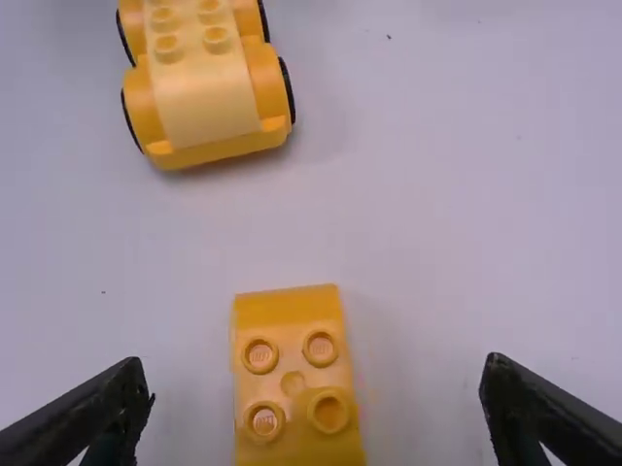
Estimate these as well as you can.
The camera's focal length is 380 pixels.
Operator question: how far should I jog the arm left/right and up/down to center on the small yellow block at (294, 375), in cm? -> left 0.5 centimeters and up 0.1 centimeters
